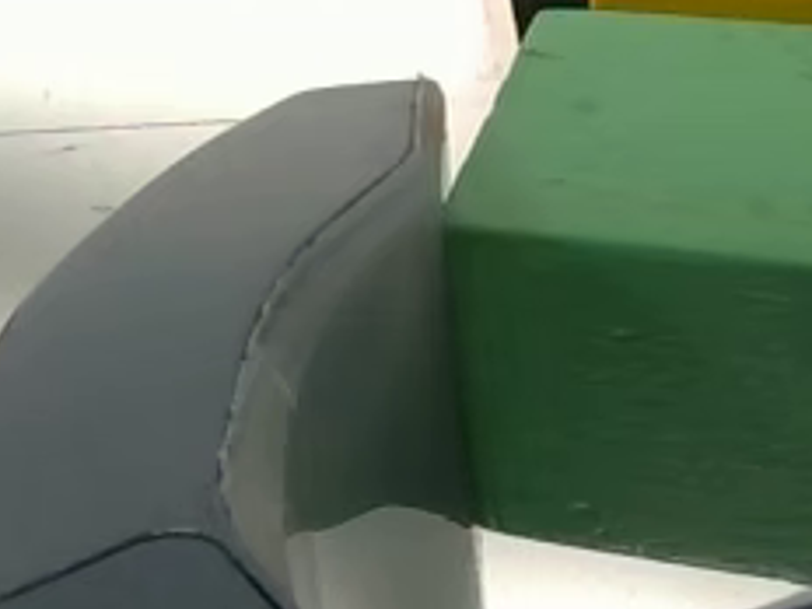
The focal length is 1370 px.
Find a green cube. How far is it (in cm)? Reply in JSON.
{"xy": [684, 211], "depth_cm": 11.1}
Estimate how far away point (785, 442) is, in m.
0.114
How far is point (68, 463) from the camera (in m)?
0.082
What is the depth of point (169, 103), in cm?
28.2
